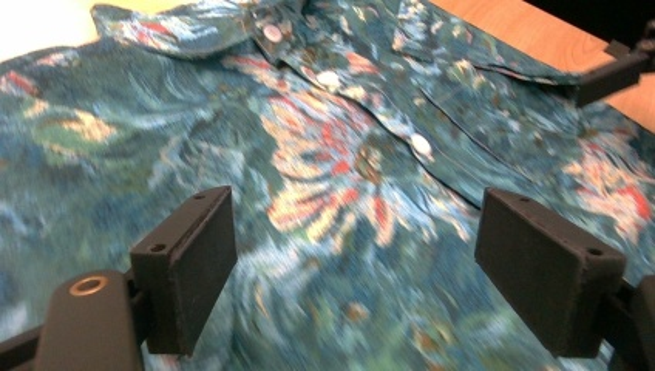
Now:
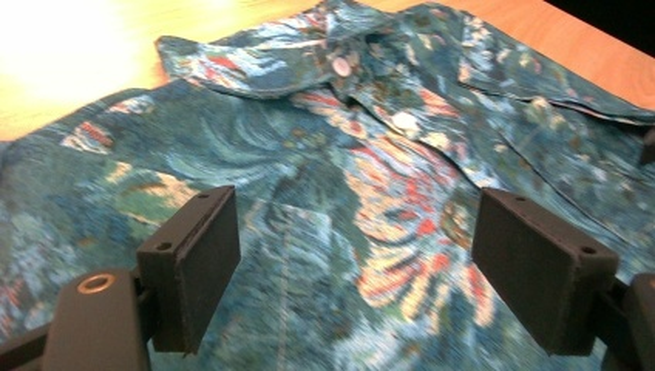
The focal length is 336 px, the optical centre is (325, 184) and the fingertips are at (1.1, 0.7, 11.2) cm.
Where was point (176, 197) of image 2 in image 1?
[93, 132]
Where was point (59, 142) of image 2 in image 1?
out of view
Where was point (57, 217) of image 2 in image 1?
out of view
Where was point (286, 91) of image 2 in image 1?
[214, 52]
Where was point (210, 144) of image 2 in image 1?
[137, 96]
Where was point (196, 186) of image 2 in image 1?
[113, 123]
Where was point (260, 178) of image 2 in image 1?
[178, 120]
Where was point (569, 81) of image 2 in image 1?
[498, 49]
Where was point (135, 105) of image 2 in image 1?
[61, 59]
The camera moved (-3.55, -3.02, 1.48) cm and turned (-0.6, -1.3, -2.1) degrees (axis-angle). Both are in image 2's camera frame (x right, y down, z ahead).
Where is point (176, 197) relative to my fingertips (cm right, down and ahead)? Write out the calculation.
Match in image 1: (93, 132)
Lens distortion: small
With the camera's turn undone = (93, 132) rotated by (0.6, 1.3, 2.1) degrees = (106, 121)
Shift in y = 121 - 197 = -76 px
Pixels from centre = 121 - 184 = -63 px
Depth = (focal length * move down - pixels from centre * move ahead) / shift = (336 * (-3.02) - (-63) * 1.48) / (-76) = (-1014.72 - (-93.24)) / (-76) = -921.48 / (-76) = 12.1 cm
Right of the camera = (x - centre x) * depth / focal length = (176 - 325) * 12.1 / 336 = -5.4 cm
Down from the camera = (y - centre y) * depth / focal length = (197 - 184) * 12.1 / 336 = 0.5 cm
From the fingertips = (right, down, depth) - fingertips = (-5.4, 0.5, 12.1) - (1.1, 0.7, 11.2) = (-6.5, -0.2, 0.9) cm
Between the fingers? no
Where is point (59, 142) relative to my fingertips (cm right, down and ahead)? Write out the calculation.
Match in image 1: out of view, so can't triangulate
Depth by eye ~ 12.1 cm
Right of the camera = (x - centre x) * depth / focal length = (59 - 325) * 12.1 / 336 = -9.6 cm
Down from the camera = (y - centre y) * depth / focal length = (142 - 184) * 12.1 / 336 = -1.5 cm
From the fingertips = (right, down, depth) - fingertips = (-9.6, -1.5, 12.1) - (1.1, 0.7, 11.2) = (-10.7, -2.2, 0.9) cm
Between the fingers? no
